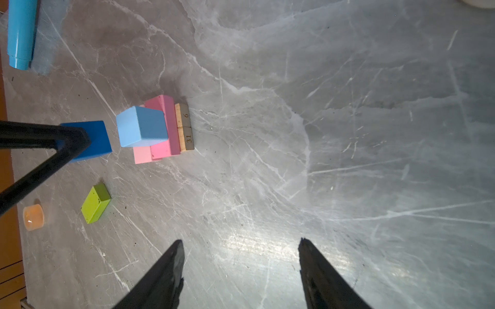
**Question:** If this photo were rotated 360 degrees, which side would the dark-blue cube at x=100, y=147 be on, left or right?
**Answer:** Left

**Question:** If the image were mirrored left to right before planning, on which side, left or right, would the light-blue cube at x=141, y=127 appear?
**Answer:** Right

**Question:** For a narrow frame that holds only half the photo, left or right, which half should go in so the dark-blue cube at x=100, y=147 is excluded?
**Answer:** Right

